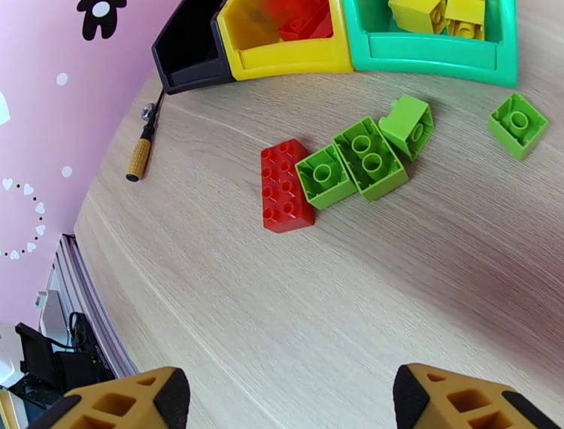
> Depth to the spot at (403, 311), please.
The depth is 7.0 in.
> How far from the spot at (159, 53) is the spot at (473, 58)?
Around 12.7 in, point to point.
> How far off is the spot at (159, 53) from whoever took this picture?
Roughly 12.3 in.
